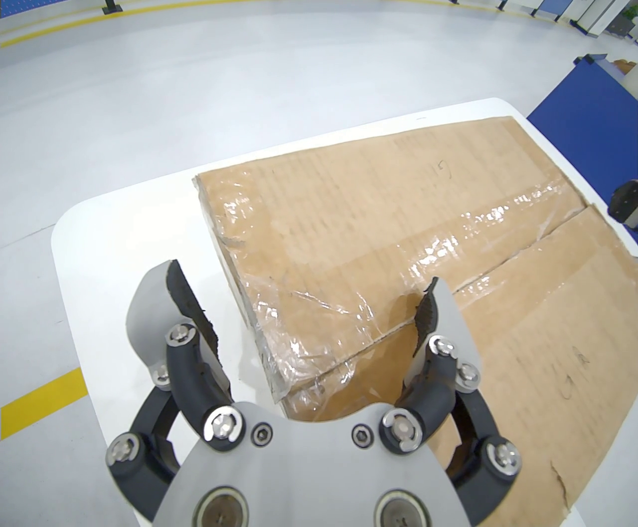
[request] If you stretched a string from point (256, 223) straight to point (500, 185), how long would it be (millimetres)? A rough figure will do.
[reply] 187 mm.
[request] What is the direct line distance between point (437, 333) and point (282, 348) (millimetres)? A rough figure will do.
[reply] 61 mm.
[request] Guess how far point (120, 65) is from the lens. Measure in millimetres. A rough figure will do.
[reply] 1330 mm.
[request] Find the distance between point (338, 335) and point (86, 58). Measure in millimetres. A rough figure will do.
[reply] 2289 mm.
